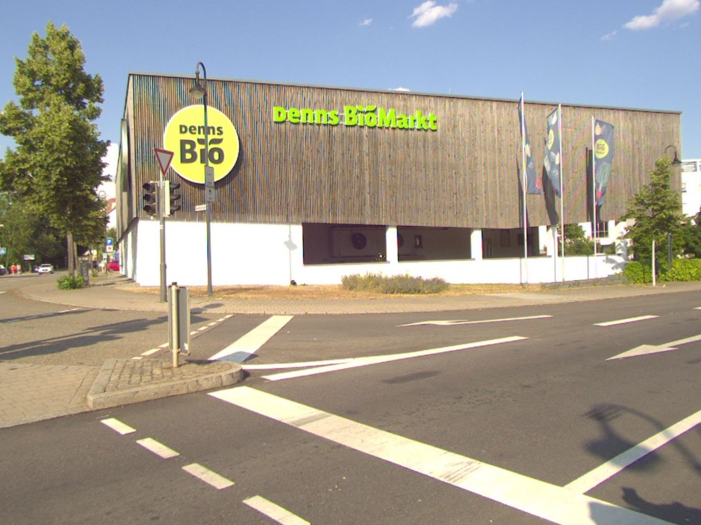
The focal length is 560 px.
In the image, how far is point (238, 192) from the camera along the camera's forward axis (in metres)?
22.3

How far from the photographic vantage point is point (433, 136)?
26165 millimetres

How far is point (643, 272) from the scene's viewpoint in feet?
94.2

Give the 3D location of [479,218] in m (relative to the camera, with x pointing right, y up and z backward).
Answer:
(5.97, 2.01, -27.18)

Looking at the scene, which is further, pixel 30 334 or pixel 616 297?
pixel 616 297

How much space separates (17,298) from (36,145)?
5.72 m

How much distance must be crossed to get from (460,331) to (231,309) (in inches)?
224

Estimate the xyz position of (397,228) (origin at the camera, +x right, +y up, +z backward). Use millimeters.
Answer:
(2056, 1477, -25558)

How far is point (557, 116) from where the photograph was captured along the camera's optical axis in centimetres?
2650

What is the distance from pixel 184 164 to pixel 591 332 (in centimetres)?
1563

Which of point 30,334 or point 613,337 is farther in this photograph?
point 613,337

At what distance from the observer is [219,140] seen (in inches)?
850

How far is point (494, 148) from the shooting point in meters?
27.6

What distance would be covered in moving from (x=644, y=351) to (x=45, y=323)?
35.4ft

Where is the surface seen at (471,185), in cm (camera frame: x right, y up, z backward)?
(562, 349, -2702)

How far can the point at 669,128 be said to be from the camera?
3220 centimetres

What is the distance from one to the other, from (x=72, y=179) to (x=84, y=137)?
1.56m

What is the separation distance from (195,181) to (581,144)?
1981cm

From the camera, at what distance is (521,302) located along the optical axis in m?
16.6

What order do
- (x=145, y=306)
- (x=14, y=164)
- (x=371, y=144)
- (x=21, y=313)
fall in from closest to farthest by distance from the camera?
(x=21, y=313)
(x=145, y=306)
(x=14, y=164)
(x=371, y=144)

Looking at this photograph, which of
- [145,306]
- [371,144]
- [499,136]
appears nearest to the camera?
[145,306]

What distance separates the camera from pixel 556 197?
29.1 metres

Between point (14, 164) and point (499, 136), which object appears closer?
point (14, 164)
